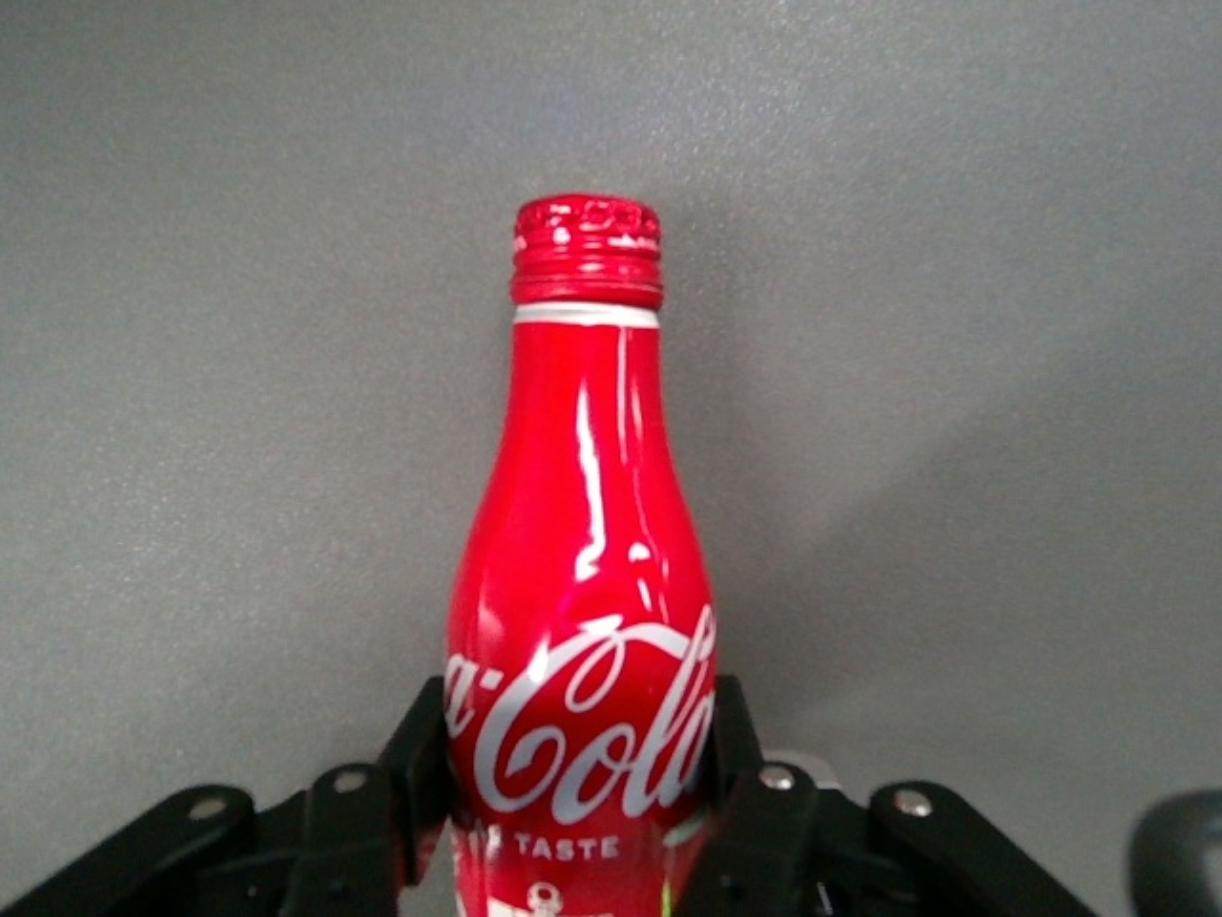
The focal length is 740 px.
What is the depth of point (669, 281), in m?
0.163
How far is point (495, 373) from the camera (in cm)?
16.4
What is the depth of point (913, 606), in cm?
16.9
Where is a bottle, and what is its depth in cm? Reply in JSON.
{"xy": [583, 625], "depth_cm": 10.7}
